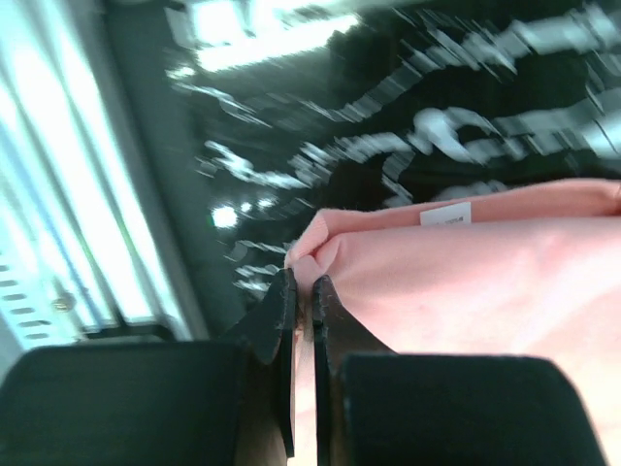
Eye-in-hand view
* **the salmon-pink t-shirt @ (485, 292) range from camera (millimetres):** 168
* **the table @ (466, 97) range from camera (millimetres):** 171
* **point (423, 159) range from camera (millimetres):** 185
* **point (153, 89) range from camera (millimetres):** 185
